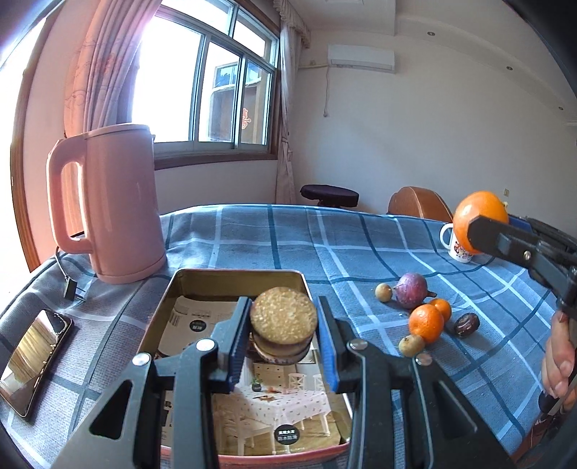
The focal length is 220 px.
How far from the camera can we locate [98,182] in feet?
0.684

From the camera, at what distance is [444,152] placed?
1826 mm

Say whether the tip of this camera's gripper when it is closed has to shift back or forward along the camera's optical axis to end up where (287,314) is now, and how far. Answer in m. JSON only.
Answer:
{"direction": "back", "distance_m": 0.028}

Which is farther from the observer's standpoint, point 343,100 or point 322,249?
point 343,100

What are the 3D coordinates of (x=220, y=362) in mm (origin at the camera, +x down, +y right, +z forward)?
(42, -23, 71)

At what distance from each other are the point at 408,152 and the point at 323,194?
3.843ft

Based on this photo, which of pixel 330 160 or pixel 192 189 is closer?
pixel 192 189

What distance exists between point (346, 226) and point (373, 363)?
41.6 centimetres

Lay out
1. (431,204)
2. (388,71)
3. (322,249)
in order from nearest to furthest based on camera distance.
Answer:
(322,249)
(431,204)
(388,71)

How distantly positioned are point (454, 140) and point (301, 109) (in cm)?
186.5

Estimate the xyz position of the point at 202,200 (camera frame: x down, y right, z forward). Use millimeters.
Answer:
(-320, -546, 1414)

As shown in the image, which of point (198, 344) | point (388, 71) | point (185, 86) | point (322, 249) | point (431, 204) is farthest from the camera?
point (388, 71)

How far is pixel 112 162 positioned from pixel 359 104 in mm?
2601

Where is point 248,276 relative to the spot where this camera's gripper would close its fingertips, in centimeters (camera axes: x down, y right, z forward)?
(0.0, -3.9, 12.2)

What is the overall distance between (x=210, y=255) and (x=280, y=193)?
87.11 inches

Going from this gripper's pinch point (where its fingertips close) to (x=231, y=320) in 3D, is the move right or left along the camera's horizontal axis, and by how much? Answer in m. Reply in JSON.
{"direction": "left", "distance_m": 0.023}

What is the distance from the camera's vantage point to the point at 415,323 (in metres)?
0.204

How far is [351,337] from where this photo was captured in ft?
0.277

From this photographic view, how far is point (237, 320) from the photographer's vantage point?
0.309 ft

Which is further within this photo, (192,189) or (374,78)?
(374,78)

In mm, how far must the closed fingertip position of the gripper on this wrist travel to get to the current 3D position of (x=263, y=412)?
97

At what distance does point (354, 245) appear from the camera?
42.8cm

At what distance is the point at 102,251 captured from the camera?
0.791ft

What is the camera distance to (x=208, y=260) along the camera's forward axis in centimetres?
33.5

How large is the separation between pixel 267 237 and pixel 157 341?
0.275 meters

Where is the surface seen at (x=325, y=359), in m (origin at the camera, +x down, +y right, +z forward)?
(0.045, 0.018, 0.080)

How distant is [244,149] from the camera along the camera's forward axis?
1.851 metres
